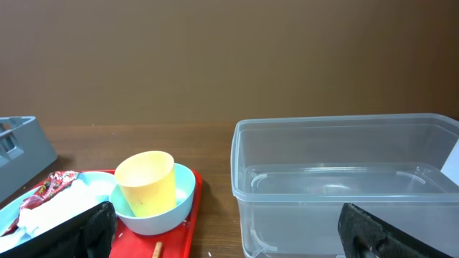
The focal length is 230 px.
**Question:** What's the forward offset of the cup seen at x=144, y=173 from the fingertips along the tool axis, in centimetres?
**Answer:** 18.7

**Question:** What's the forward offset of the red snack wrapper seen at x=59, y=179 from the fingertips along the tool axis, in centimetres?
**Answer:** 25.4

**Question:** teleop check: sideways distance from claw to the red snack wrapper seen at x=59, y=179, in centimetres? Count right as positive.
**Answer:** -29.3

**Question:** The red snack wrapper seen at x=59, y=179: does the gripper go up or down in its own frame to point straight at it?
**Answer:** down

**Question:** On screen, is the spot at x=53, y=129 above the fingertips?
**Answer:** yes

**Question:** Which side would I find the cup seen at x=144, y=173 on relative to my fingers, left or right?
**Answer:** left

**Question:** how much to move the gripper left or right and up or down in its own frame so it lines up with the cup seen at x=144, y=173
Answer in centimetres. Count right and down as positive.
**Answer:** [-11.3, 11.3]

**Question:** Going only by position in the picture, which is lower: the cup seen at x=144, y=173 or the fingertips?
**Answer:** the fingertips

